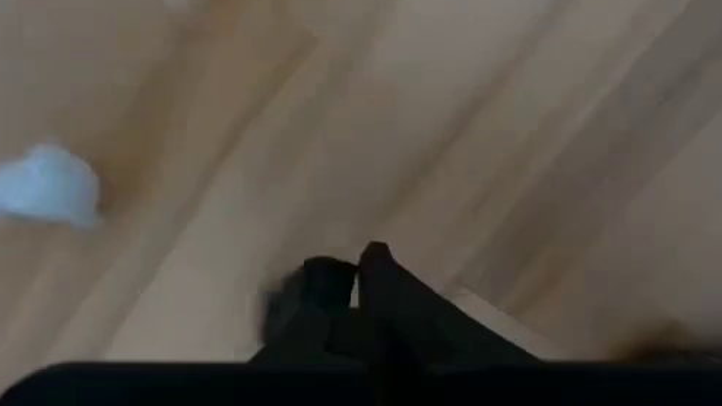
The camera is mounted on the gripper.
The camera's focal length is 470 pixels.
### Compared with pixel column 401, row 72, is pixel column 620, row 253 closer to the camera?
no

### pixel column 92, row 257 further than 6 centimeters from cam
yes

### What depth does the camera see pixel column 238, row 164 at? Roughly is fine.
11 centimeters from the camera.

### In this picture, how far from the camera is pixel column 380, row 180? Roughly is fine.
Looks like 12 centimeters.

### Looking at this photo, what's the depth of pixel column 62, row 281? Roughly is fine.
I'd say 12 centimeters.

